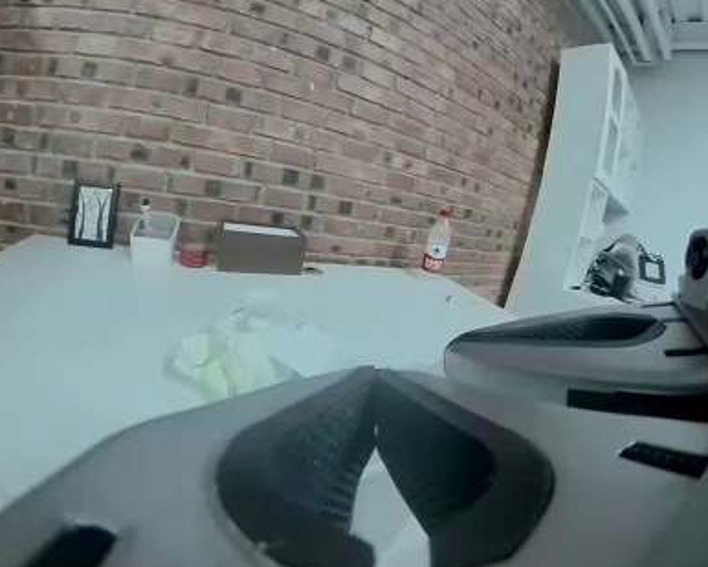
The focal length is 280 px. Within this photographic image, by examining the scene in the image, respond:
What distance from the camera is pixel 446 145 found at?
2.798ft

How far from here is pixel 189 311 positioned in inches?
16.95

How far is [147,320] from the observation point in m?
0.375

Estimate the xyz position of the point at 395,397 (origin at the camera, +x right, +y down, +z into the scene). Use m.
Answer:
(0.014, 0.042, 0.099)

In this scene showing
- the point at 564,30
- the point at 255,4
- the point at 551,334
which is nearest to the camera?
the point at 551,334

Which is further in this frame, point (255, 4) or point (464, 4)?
point (464, 4)

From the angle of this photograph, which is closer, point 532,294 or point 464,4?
point 464,4

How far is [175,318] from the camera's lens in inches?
15.81

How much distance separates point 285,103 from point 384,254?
552 mm

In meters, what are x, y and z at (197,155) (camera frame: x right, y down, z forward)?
(-0.383, -0.294, 0.573)

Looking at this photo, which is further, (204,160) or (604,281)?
(604,281)

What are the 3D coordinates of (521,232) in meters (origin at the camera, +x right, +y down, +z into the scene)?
(0.847, -0.238, 1.238)

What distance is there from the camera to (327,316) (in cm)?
52.4

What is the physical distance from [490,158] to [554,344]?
112.5 cm

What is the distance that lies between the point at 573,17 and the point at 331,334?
6.868ft

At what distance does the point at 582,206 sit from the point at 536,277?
381 millimetres

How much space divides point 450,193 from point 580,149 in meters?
0.667

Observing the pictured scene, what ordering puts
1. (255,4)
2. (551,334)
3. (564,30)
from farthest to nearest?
(564,30)
(255,4)
(551,334)

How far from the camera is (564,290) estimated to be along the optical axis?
1.021 m

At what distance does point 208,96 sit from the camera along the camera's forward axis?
0.522m

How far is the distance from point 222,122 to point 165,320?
47.5 centimetres

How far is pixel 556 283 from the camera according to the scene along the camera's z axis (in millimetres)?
1050

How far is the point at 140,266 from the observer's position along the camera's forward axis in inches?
20.07
